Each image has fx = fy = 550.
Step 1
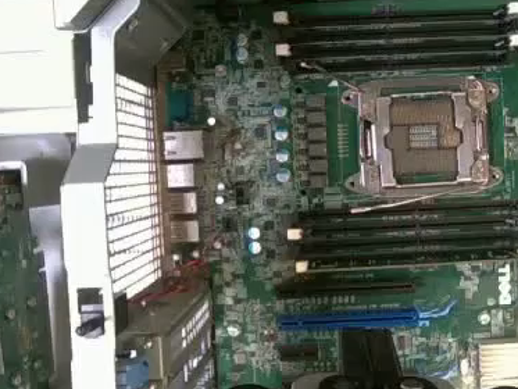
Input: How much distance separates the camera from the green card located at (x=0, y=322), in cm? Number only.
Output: 33.8
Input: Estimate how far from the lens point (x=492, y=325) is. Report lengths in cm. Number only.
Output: 34.7
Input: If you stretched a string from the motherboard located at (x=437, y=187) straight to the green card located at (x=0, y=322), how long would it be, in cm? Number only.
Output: 27.4
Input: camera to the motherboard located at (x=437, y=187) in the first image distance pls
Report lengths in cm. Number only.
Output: 34.4
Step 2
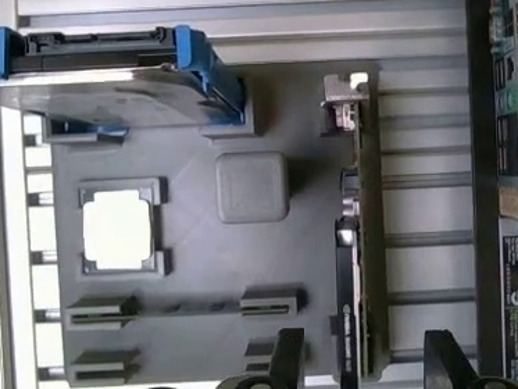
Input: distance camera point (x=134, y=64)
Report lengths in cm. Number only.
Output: 21.7
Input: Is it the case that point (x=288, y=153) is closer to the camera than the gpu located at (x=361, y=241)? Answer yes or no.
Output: no
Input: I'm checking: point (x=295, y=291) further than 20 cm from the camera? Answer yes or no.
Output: yes
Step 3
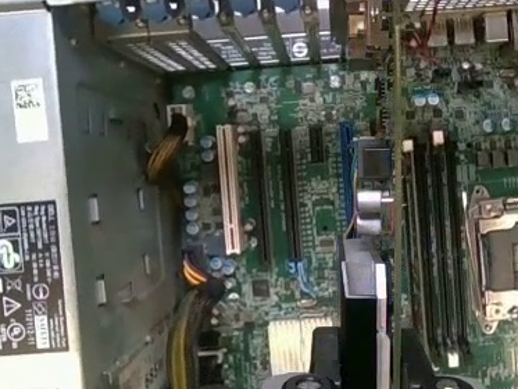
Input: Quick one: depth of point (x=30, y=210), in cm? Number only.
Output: 24.4
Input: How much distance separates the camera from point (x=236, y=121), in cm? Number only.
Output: 37.4
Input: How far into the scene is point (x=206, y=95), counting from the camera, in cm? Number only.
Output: 37.6
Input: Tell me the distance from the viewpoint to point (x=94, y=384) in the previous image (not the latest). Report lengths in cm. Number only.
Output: 35.9
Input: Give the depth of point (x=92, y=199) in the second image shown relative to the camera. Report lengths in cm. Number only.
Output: 36.4
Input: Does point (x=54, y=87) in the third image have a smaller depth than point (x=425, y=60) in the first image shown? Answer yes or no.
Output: yes
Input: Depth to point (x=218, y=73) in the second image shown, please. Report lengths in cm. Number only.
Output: 25.3
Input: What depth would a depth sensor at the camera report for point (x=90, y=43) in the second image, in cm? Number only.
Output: 22.0
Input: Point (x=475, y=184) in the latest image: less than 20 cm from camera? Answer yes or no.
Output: no
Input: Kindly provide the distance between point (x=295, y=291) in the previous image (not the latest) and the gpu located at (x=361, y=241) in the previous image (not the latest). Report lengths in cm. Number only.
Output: 8.9
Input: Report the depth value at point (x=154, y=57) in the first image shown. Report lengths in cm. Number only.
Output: 30.2
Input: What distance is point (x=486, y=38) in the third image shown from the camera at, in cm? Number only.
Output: 32.6
